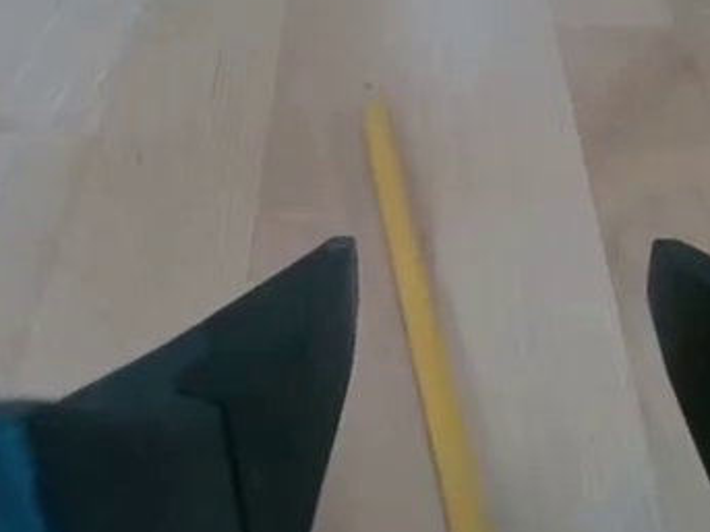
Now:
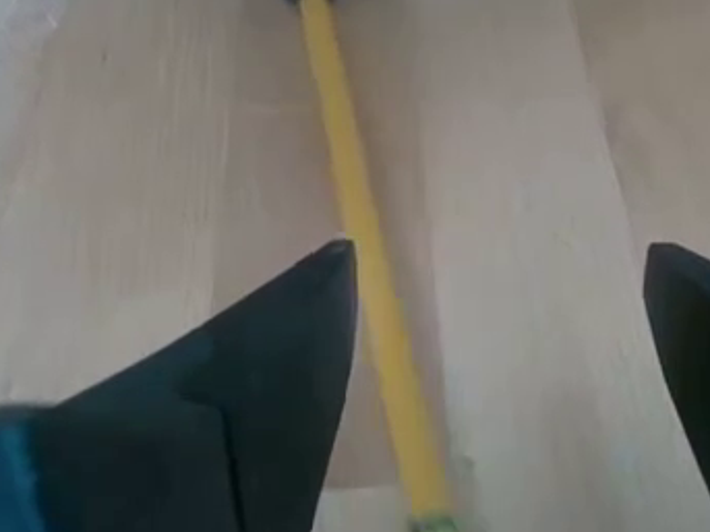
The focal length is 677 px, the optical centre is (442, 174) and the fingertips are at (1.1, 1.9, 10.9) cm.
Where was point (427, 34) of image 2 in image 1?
[441, 147]
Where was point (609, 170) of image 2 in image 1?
[607, 285]
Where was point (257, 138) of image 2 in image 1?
[280, 240]
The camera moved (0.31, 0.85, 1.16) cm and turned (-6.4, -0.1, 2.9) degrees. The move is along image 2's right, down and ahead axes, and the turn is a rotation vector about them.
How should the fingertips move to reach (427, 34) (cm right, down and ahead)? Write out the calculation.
Match in image 1: (441, 147)
Lens distortion: small
With the camera's turn undone = (441, 147) rotated by (6.4, 0.1, -2.9) degrees = (439, 71)
Shift in y = 71 - 34 = 37 px
Pixels from centre = 71 - 174 = -103 px
Depth = (focal length × move down - pixels from centre × move ahead) / shift = (677 × 0.85 - (-103) × 1.16) / 37 = (575.45 - (-119.48)) / 37 = 694.93 / 37 = 18.8 cm
Right of the camera = (x - centre x) × depth / focal length = (427 - 442) × 18.8 / 677 = -0.4 cm
Down from the camera = (y - centre y) × depth / focal length = (34 - 174) × 18.8 / 677 = -3.9 cm
From the fingertips = (right, down, depth) - fingertips = (-0.4, -3.9, 18.8) - (1.1, 1.9, 10.9) = (-1.5, -5.8, 7.9) cm
Between the fingers? no
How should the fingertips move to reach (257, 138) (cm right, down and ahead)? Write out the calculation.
Match in image 1: (280, 240)
Lens distortion: small
With the camera's turn undone = (280, 240) rotated by (6.4, 0.1, -2.9) degrees = (284, 172)
Shift in y = 172 - 138 = 34 px
Pixels from centre = 172 - 174 = -2 px
Depth = (focal length × move down - pixels from centre × move ahead) / shift = (677 × 0.85 - (-2) × 1.16) / 34 = (575.45 - (-2.32)) / 34 = 577.77 / 34 = 17.0 cm
Right of the camera = (x - centre x) × depth / focal length = (257 - 442) × 17.0 / 677 = -4.6 cm
Down from the camera = (y - centre y) × depth / focal length = (138 - 174) × 17.0 / 677 = -0.9 cm
From the fingertips = (right, down, depth) - fingertips = (-4.6, -0.9, 17.0) - (1.1, 1.9, 10.9) = (-5.7, -2.8, 6.1) cm
Between the fingers? no
